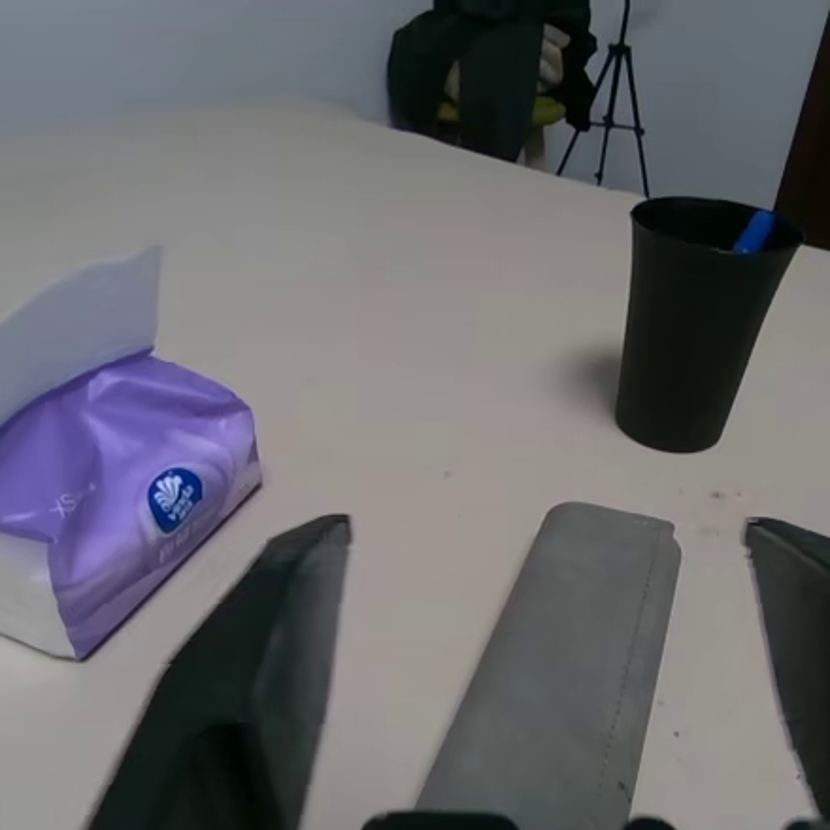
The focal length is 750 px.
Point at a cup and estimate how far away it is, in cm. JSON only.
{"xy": [700, 293], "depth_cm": 33.2}
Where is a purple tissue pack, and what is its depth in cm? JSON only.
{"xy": [68, 472], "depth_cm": 25.9}
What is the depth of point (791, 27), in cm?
187.1
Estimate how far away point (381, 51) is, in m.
1.75
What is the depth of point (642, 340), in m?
0.37
